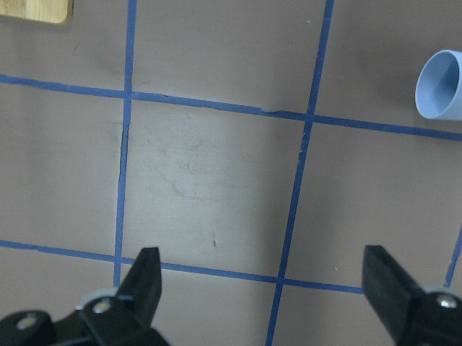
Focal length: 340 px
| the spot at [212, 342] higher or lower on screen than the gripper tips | lower |
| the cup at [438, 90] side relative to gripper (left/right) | right |
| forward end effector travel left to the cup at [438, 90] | 29 cm |
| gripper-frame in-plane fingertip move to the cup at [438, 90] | 23 cm right, 8 cm up |
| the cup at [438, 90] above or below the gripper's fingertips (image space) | above |
